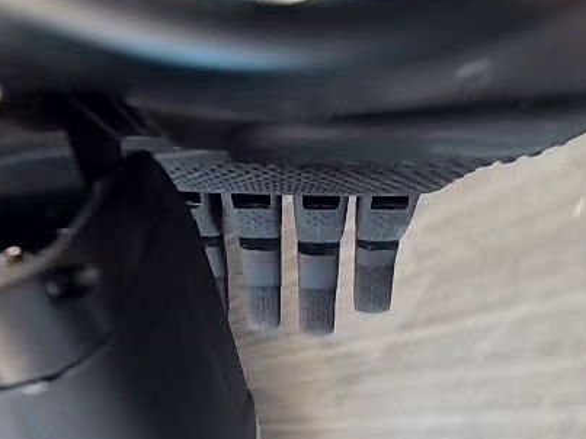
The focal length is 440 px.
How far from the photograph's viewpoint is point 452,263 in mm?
564

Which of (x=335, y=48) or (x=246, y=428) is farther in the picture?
(x=246, y=428)

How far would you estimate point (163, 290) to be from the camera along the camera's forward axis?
0.199ft

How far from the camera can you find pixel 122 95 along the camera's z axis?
0.055 meters

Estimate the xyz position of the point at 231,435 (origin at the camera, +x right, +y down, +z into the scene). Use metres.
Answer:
(-0.010, 0.037, 0.072)

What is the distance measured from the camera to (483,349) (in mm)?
546

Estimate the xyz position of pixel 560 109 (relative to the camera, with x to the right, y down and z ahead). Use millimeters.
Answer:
(40, -16, 66)

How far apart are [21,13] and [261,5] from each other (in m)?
0.023

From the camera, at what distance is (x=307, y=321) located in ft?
0.633

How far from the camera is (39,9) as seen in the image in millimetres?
44

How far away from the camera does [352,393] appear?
2.357 ft

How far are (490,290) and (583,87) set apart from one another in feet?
1.707

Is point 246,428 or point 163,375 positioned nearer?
point 163,375

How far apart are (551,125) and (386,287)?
119mm

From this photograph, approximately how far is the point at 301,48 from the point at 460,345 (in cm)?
59.2

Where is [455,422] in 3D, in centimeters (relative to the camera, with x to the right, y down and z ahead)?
(22.7, 28.3, 58.8)

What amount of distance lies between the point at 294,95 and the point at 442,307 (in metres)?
0.578

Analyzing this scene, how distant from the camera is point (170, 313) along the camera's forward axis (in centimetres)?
6.1

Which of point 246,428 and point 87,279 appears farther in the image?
point 246,428

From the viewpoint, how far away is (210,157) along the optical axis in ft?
0.263

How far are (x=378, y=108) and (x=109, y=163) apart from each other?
0.037 meters
